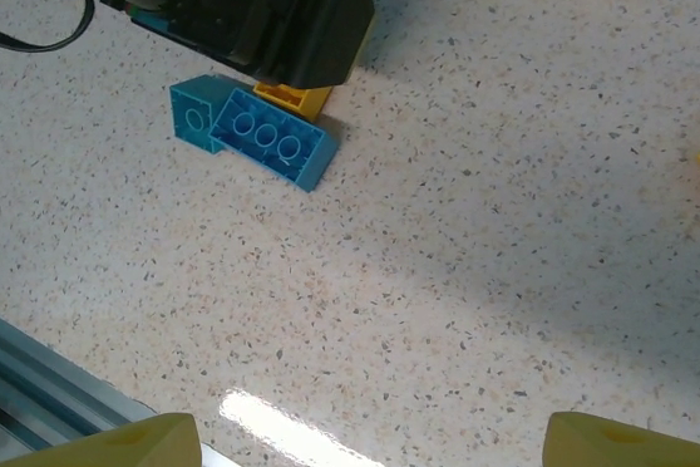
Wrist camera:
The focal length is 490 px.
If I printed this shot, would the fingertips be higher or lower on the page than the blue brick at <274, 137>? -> lower
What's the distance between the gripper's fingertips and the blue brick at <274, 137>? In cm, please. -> 20.9 cm
